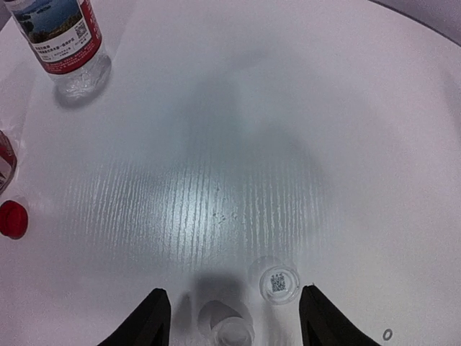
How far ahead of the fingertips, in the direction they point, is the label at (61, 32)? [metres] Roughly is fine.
0.11 metres
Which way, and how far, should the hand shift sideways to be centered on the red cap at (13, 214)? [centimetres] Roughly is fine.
Left by 19 centimetres
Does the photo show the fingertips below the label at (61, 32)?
Yes
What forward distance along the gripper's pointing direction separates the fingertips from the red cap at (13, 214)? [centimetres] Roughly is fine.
7 centimetres
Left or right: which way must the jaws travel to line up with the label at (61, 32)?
Left
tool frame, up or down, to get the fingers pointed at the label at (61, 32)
Up
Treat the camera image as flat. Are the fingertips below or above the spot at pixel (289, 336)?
Above
